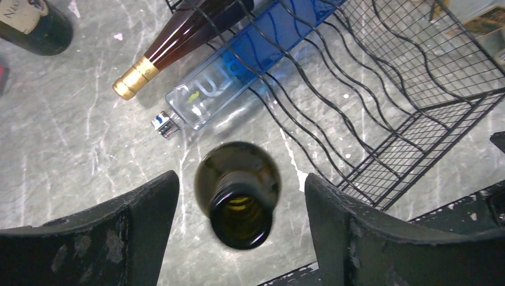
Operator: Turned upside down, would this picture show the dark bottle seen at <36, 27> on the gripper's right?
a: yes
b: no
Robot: a
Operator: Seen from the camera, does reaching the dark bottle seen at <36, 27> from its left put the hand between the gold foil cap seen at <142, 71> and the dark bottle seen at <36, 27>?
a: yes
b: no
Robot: b
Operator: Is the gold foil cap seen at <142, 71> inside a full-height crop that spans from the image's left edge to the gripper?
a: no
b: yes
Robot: b
